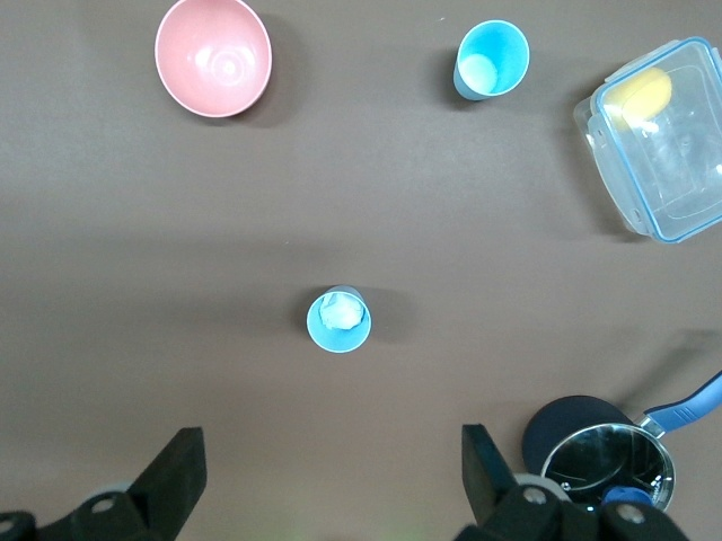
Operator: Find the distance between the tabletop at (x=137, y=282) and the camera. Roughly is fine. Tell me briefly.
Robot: Depth: 0.60 m.
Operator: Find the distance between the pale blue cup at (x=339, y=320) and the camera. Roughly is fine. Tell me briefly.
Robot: Depth: 0.58 m.
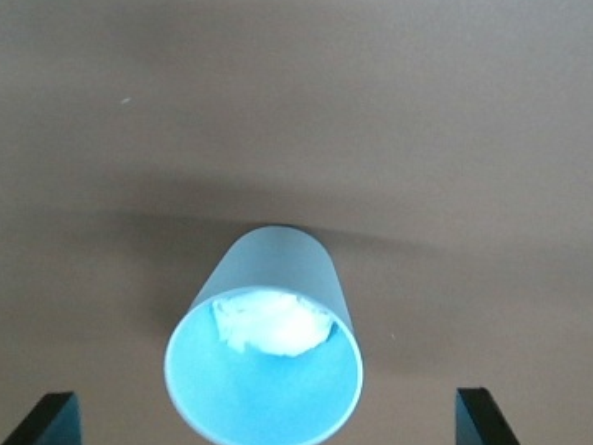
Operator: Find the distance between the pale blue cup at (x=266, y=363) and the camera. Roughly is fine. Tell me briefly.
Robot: Depth: 0.31 m.
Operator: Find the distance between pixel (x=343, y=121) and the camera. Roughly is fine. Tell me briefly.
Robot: Depth: 0.29 m.
